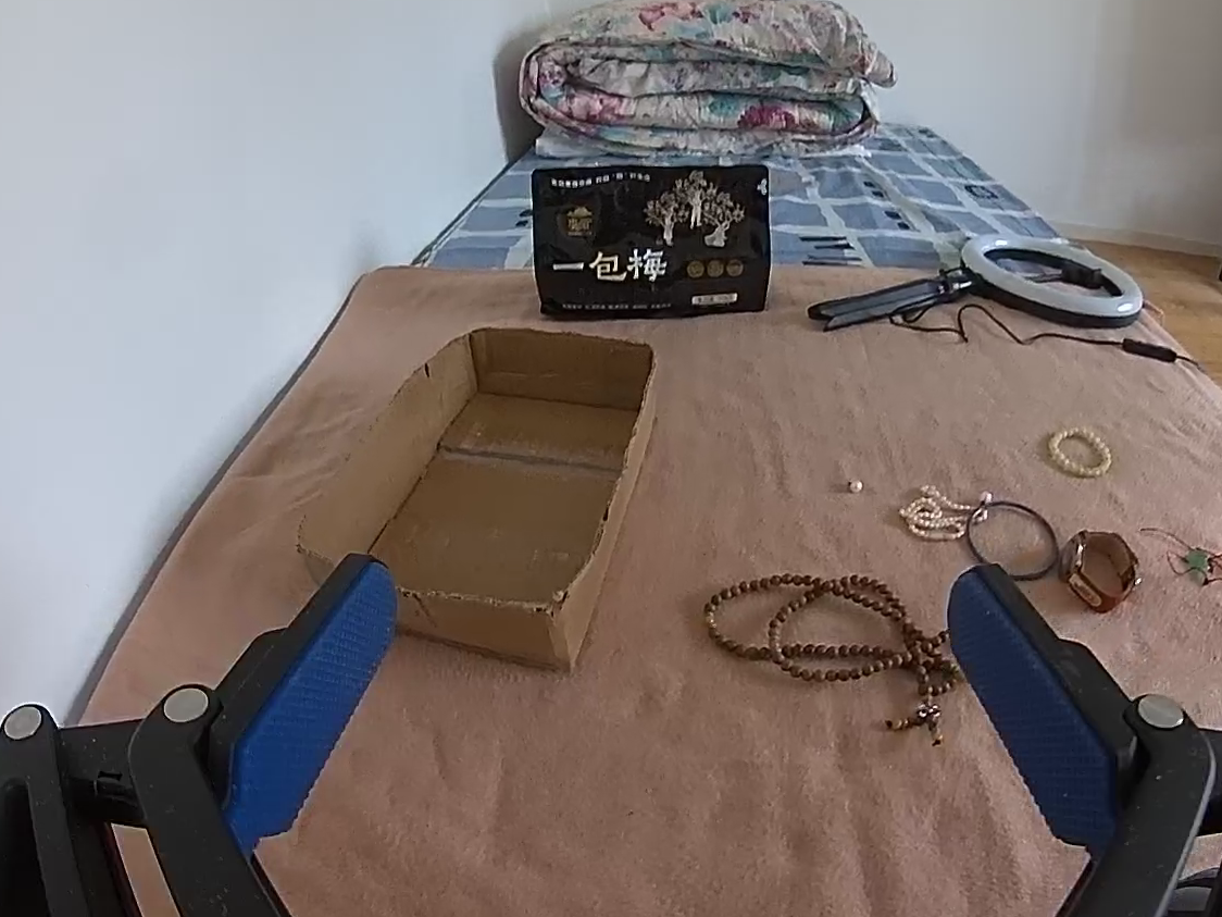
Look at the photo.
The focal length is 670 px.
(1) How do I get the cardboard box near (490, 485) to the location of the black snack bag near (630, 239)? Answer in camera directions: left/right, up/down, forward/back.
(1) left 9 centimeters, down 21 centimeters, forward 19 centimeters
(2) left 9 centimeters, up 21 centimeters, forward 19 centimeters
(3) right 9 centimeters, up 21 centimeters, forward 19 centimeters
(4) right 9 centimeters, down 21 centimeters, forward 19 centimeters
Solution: (3) right 9 centimeters, up 21 centimeters, forward 19 centimeters
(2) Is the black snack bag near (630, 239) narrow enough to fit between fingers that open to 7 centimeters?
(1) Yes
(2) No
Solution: (2) No
